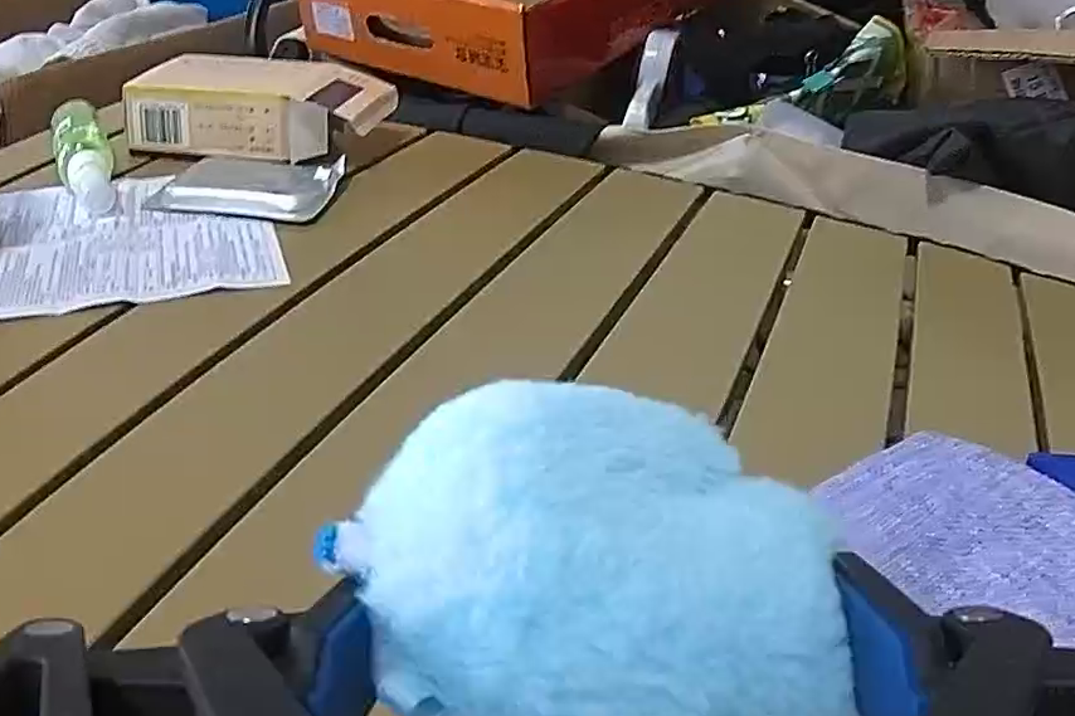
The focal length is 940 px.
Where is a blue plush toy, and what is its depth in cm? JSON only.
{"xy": [601, 609], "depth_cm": 11.6}
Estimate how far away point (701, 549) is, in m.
0.124
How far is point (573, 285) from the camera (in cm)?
41.2
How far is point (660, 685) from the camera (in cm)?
11.2
